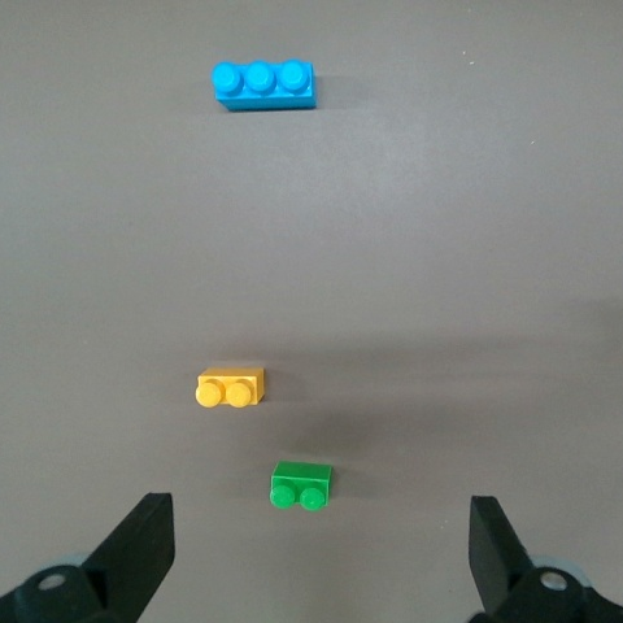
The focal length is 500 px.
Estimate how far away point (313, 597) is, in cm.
60.7
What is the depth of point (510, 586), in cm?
11.4
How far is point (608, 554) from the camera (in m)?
0.59
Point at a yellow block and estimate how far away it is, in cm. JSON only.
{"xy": [223, 386], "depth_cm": 52.7}
